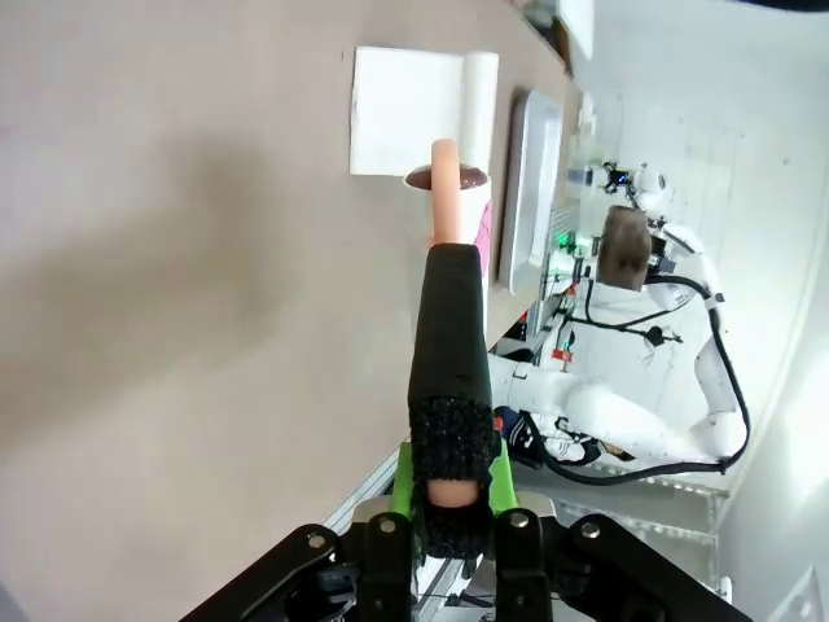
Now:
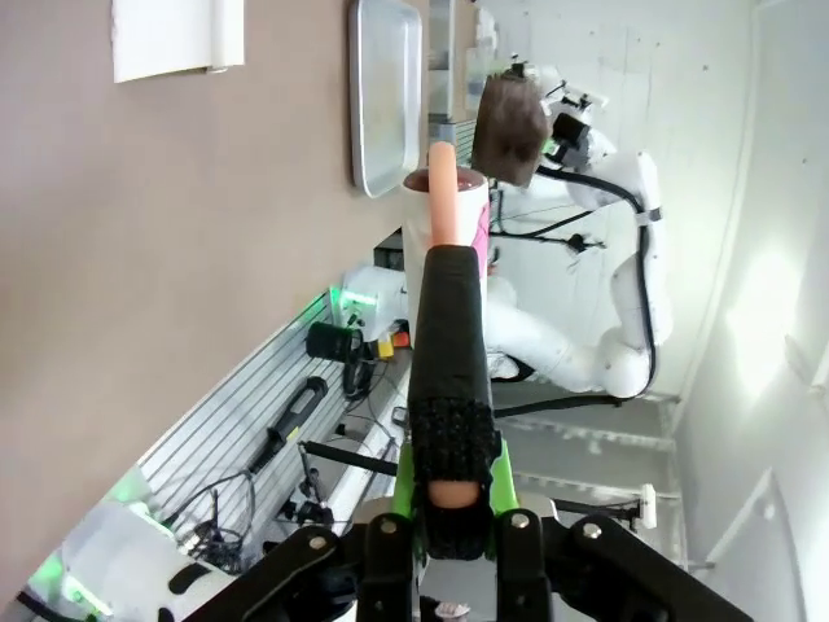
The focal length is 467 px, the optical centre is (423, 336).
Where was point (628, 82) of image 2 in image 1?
[712, 173]
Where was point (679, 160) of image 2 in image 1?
[754, 254]
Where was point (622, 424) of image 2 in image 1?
[671, 516]
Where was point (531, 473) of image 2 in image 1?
hidden
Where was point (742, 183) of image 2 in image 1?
[812, 281]
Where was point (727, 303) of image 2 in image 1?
[787, 401]
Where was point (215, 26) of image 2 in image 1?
[466, 141]
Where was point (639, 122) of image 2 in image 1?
[719, 214]
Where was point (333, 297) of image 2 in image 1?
hidden
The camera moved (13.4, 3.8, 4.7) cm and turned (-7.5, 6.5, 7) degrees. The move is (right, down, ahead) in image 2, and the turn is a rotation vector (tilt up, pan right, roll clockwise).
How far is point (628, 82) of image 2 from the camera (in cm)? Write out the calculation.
In image 1: (712, 173)
Lens distortion: too large to triangulate
Depth ≈ 296.1 cm
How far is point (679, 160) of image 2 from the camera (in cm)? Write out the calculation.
In image 1: (754, 254)
Lens distortion: too large to triangulate
Depth ≈ 309.2 cm
